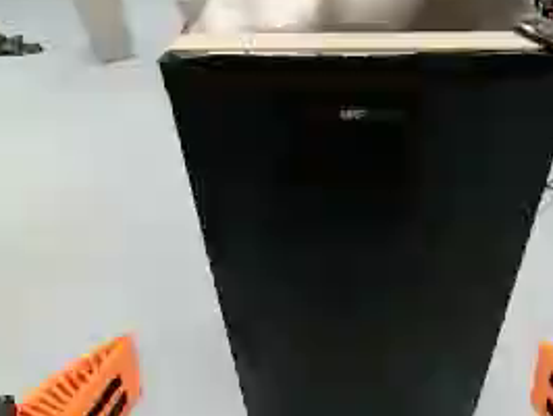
For point 358,310 and point 260,102, which is farther from the camera? Reply in plain English. That's point 358,310.
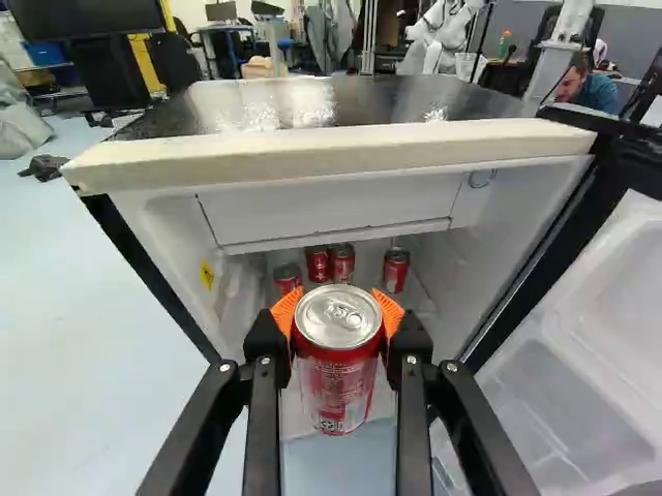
For point 384,42 and the open fridge @ 331,150, which is farther from the camera? Reply in plain English. That's point 384,42.
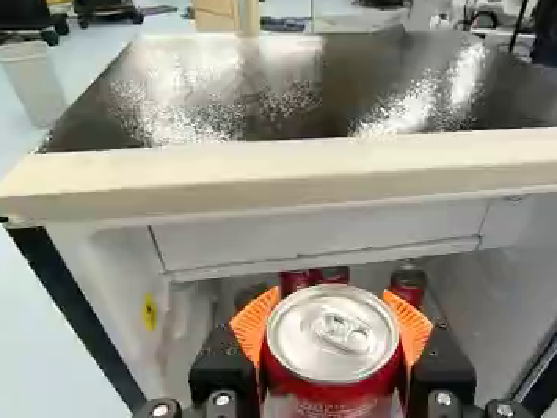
For point 162,288 and point 430,399, which is farther from the camera? Reply in plain English. That's point 162,288.
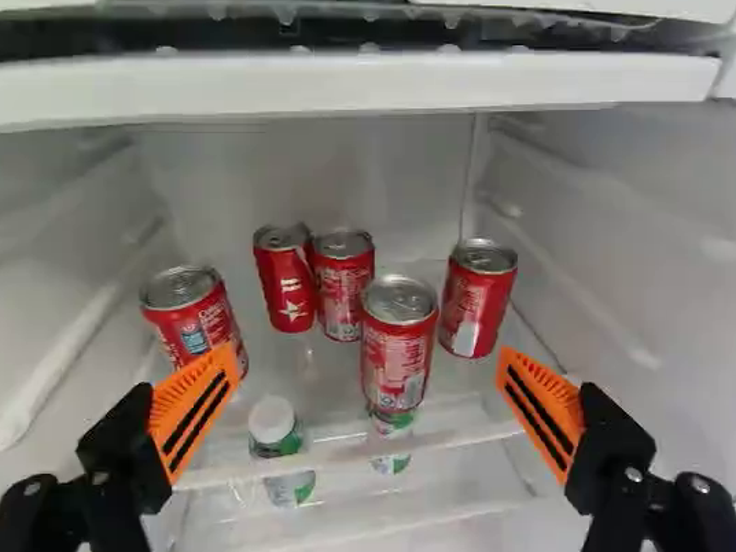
For point 688,169 and the white-capped bottle @ 275,429, which is farther from the camera? Reply in plain English. That's the white-capped bottle @ 275,429.
